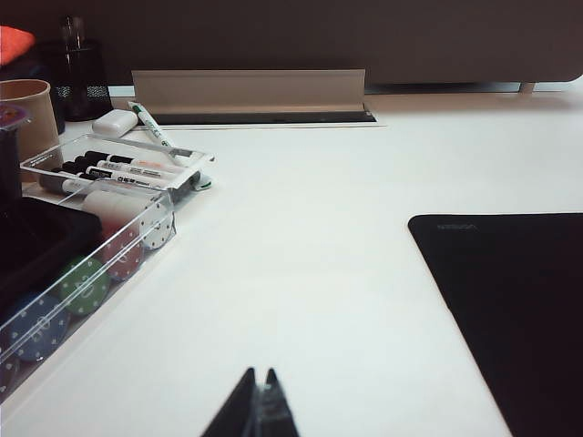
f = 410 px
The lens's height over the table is 21.7cm.
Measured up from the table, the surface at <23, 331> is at 3.2cm.
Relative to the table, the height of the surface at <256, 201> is 0.0cm.
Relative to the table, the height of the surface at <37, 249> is 5.7cm.
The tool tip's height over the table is 13.3cm.
